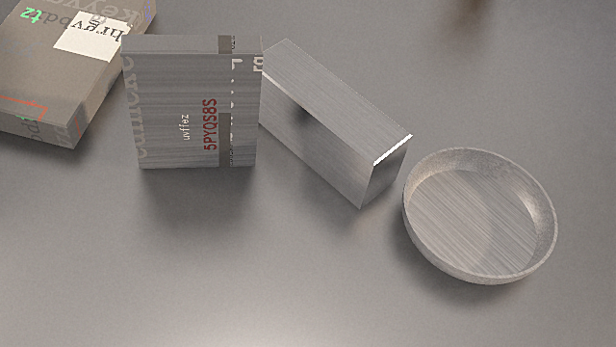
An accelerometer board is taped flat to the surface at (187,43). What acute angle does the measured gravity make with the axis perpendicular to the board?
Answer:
Approx. 0°.
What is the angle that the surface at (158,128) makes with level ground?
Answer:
Approx. 90°.
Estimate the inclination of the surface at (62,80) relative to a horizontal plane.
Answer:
Approx. 0°.
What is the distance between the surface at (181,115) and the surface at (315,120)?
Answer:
Approx. 1.9 in.
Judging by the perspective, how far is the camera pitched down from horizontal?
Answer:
Approx. 53°.
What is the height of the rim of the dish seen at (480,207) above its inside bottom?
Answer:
Approx. 0.4 in.
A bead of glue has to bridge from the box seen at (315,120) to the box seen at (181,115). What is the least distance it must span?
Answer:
Approx. 0.4 in.
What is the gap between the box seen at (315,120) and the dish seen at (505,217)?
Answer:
Approx. 0.2 in.
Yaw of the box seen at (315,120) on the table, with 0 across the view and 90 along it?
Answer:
Approx. 45°.
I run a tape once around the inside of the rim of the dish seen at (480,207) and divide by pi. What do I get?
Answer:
Approx. 2.2 in.
